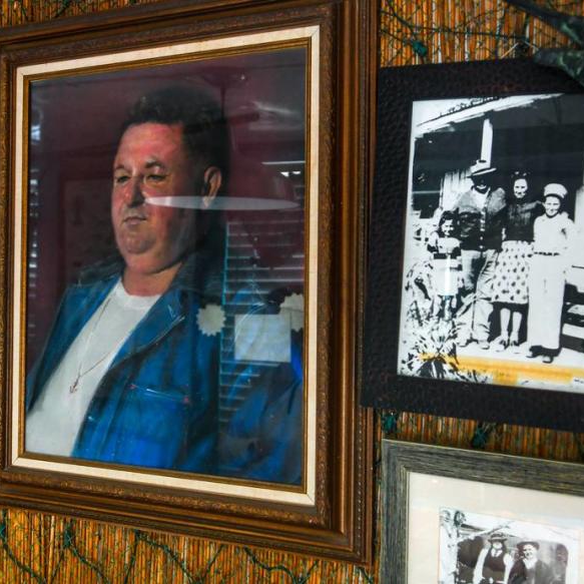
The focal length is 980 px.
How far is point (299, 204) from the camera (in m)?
1.18
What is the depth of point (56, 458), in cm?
132.3
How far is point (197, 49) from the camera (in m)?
1.23
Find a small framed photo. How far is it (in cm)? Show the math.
Location: (516, 252)
Endpoints: (456, 66), (576, 430)
Apparent span = √((576 − 456)² + (430 − 66)²) = 383 px
Real span ≈ 42.1 cm
Distance = focal length × real span ÷ apparent span = 980 × 42.1 ÷ 383 = 107.7 cm
